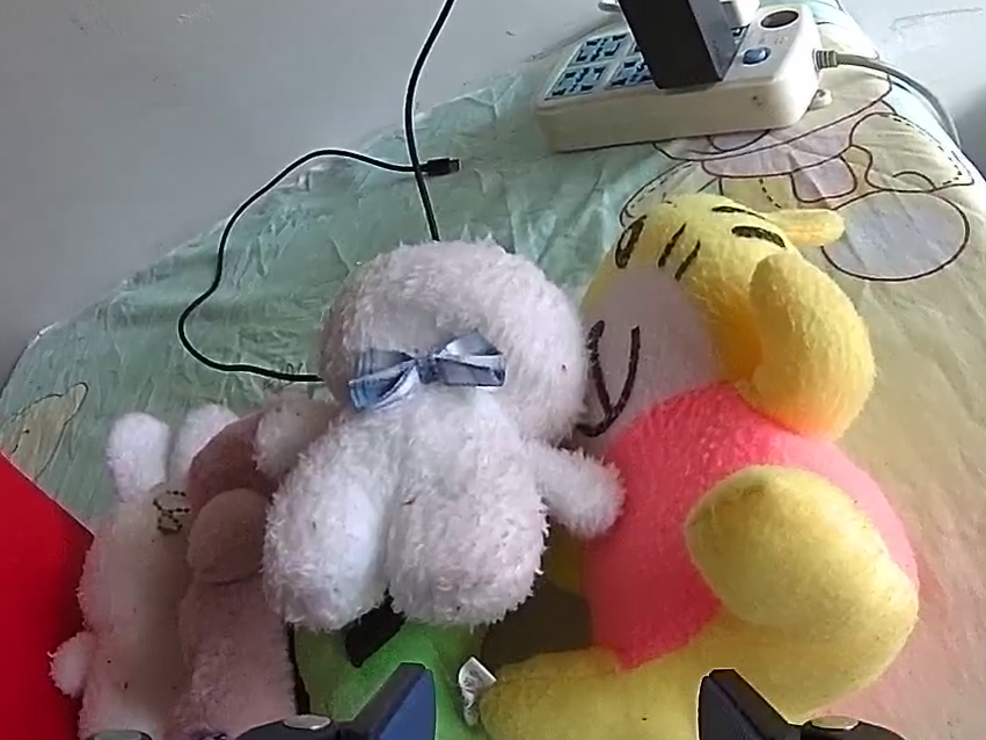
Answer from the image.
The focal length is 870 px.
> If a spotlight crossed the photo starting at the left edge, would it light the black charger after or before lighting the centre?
after
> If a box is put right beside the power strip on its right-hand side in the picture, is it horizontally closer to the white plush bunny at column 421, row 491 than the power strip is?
no
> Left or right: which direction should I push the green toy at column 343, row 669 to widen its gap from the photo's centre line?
left
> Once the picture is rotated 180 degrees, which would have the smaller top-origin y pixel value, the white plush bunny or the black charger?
the white plush bunny
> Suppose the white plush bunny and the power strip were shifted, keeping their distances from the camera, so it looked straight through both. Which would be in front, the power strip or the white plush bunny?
the white plush bunny
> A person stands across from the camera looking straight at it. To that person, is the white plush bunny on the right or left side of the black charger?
right
